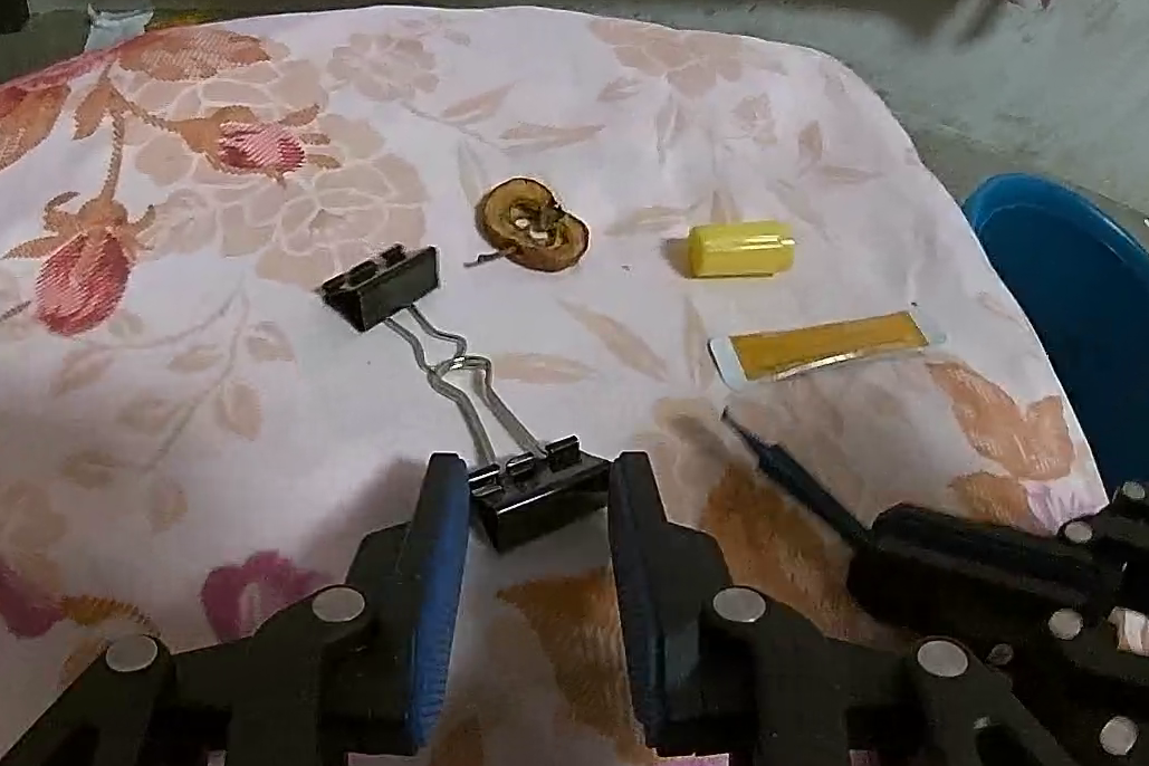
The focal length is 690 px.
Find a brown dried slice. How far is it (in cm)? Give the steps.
Pixel: (533, 241)
Edges: (492, 190), (569, 266)
Apparent span = sqrt((569 - 492)^2 + (266 - 190)^2) = 108 px
Actual span: about 3.1 cm
Depth = focal length * actual span / apparent span = 690 * 3.1 / 108 = 19.8 cm
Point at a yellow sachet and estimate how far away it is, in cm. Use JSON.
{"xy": [823, 344], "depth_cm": 18.0}
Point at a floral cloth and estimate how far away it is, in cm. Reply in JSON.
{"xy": [79, 441], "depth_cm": 10.9}
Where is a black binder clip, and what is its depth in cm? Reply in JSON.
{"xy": [533, 501], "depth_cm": 11.8}
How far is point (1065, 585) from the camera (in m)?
0.096
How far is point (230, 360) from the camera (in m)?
0.135
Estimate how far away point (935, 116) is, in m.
1.237
